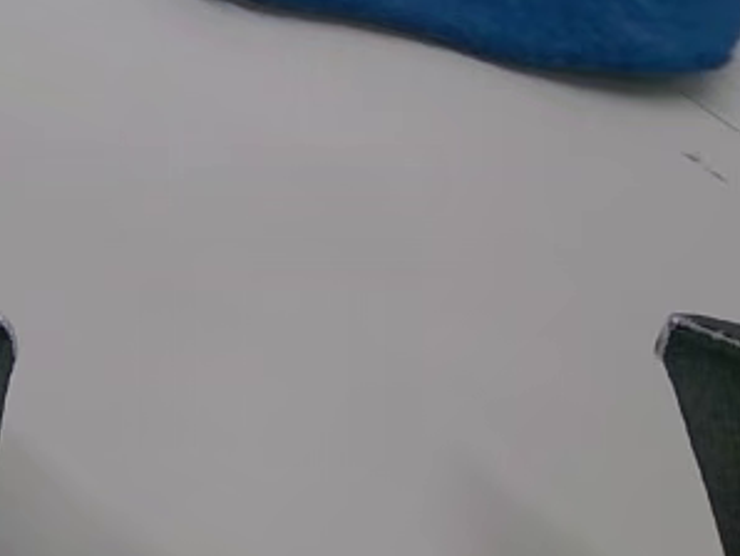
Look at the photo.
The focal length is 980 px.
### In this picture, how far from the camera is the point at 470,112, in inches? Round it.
Maybe 8 in.

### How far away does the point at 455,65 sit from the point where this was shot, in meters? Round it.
The point at 455,65 sits about 0.22 m away.

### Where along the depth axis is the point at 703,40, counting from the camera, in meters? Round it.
Its depth is about 0.25 m.

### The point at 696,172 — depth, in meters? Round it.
I'd say 0.23 m.

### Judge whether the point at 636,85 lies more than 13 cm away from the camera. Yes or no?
yes

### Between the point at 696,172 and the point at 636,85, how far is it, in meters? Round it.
I'd say 0.03 m.

